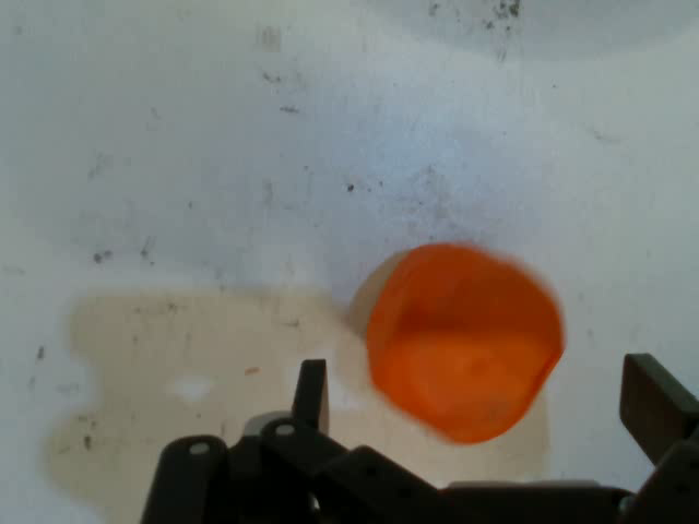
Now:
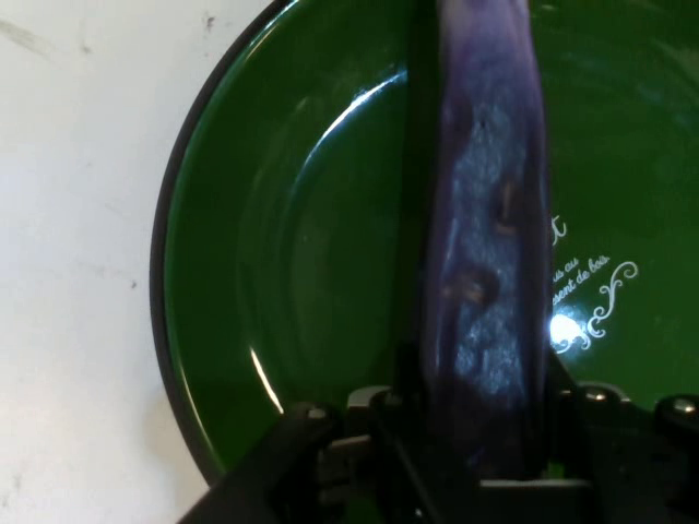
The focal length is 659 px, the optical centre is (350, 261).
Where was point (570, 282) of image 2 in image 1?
out of view
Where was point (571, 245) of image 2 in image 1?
out of view
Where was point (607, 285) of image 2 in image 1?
out of view
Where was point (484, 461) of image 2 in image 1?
out of view
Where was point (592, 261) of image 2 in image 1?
out of view
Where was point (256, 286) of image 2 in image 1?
out of view
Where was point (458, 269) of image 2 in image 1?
out of view
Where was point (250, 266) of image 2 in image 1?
out of view
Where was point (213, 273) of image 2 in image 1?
out of view
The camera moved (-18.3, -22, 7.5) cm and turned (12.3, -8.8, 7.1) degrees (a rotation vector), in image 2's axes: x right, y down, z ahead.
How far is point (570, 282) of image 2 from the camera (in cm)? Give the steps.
Match in image 1: out of view, so can't triangulate
Depth ≈ 21.7 cm
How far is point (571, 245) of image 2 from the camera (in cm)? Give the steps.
Match in image 1: out of view, so can't triangulate
Depth ≈ 21.9 cm
